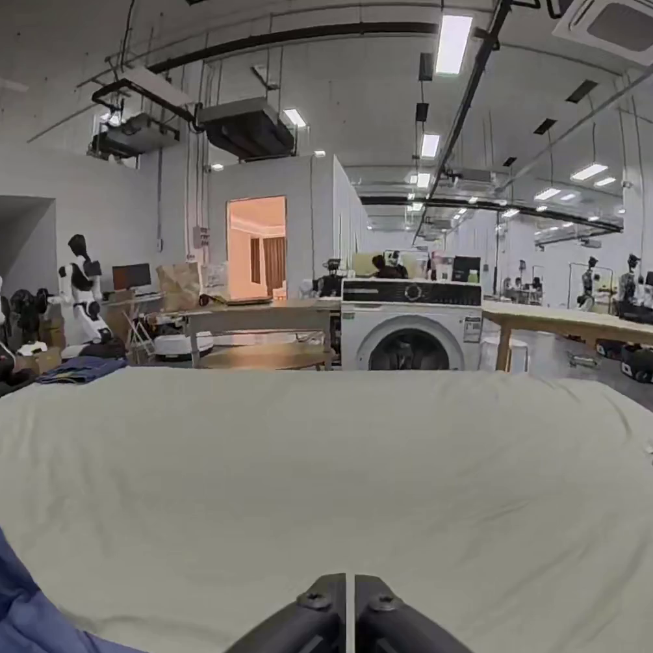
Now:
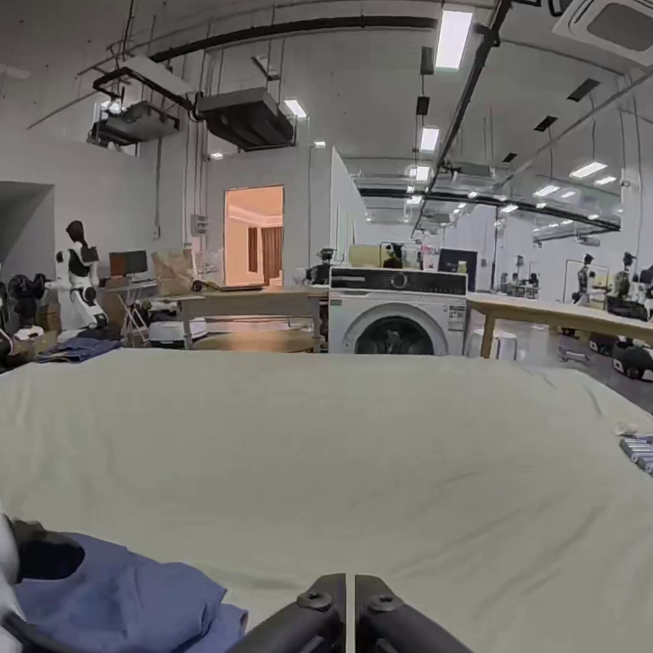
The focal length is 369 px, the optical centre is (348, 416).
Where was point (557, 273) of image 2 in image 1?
[561, 277]
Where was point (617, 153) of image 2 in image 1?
[618, 154]
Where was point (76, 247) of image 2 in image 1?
[78, 261]
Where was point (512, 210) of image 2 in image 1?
[514, 214]
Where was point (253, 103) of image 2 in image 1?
[253, 113]
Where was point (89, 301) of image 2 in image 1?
[93, 316]
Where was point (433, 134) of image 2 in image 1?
[433, 140]
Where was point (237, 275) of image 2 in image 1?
[241, 287]
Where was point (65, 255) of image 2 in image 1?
[68, 269]
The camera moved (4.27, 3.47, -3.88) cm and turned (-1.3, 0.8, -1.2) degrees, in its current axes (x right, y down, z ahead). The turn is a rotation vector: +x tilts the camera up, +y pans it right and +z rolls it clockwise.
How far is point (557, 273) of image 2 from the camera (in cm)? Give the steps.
Match in image 1: (561, 277)
Lens distortion: too large to triangulate
Depth ≈ 654.2 cm
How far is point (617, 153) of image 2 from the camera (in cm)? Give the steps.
Match in image 1: (618, 154)
Lens distortion: too large to triangulate
Depth ≈ 443.0 cm
